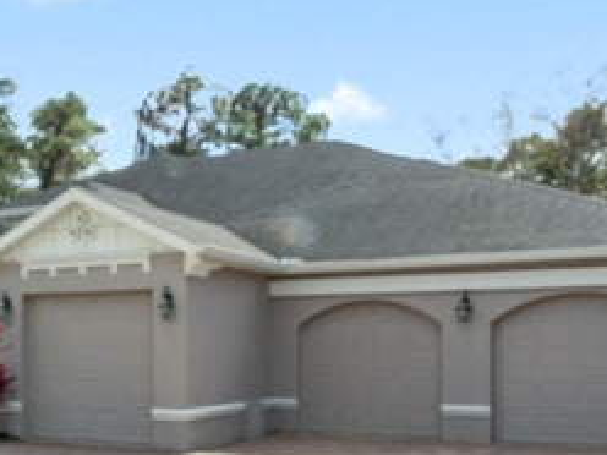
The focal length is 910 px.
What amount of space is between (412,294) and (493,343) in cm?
144

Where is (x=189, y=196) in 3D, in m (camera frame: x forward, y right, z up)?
(20.41, -2.60, 0.69)

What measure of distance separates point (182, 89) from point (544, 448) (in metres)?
31.2

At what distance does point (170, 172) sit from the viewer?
21.7m

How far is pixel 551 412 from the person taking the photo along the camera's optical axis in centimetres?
1463

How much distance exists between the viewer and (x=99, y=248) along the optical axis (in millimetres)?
13926

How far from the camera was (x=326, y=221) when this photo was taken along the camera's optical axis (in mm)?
17553

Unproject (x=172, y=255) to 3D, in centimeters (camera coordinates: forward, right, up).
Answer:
(1343, -197, -42)

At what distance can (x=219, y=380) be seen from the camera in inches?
560

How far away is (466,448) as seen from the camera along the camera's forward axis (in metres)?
14.0

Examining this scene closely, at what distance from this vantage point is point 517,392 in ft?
48.7

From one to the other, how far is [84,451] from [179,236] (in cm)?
351

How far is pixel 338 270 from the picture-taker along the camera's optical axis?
15.6 meters

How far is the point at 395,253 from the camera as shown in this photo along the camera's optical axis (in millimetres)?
15555

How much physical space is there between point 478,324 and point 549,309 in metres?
1.05

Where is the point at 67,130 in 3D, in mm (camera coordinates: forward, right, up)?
(39539, -10542, 4338)

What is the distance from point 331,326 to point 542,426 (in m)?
3.63
